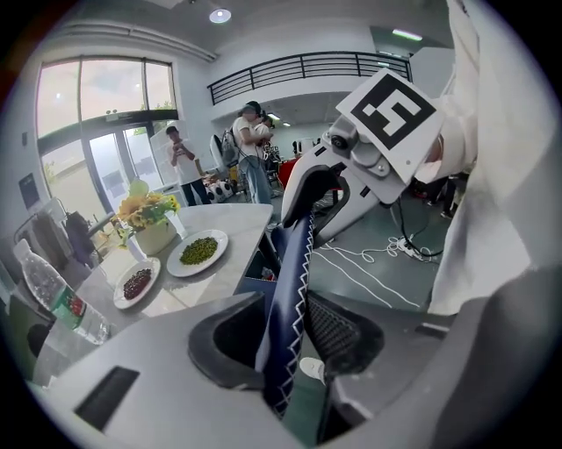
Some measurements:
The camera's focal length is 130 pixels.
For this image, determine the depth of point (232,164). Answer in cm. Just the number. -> 132.3
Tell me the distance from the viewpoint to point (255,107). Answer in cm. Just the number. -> 119.7
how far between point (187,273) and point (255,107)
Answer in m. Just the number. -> 1.750
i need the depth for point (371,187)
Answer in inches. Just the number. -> 4.4
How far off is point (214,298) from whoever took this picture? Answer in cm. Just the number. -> 18.1
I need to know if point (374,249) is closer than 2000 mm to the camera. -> yes
